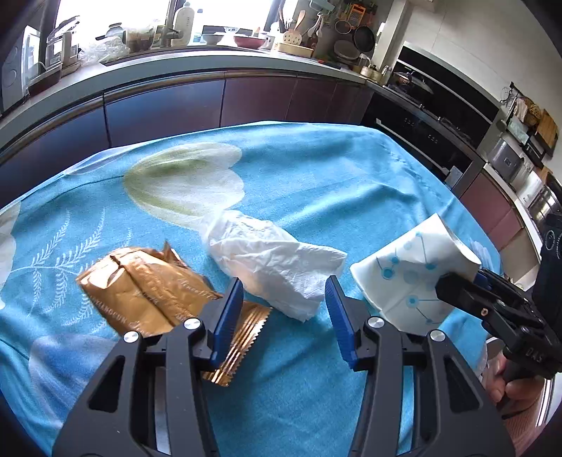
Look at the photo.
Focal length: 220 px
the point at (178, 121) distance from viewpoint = 48 centimetres
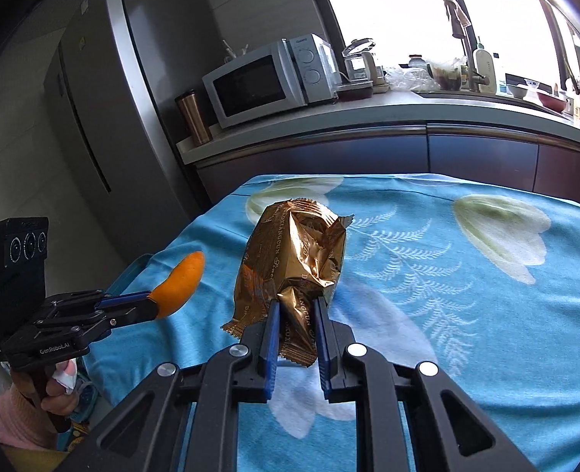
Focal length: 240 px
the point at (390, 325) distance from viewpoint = 16 centimetres
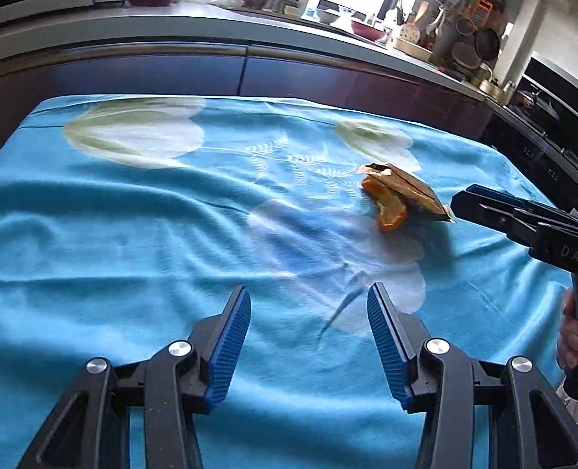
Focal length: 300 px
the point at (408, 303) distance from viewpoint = 20 centimetres
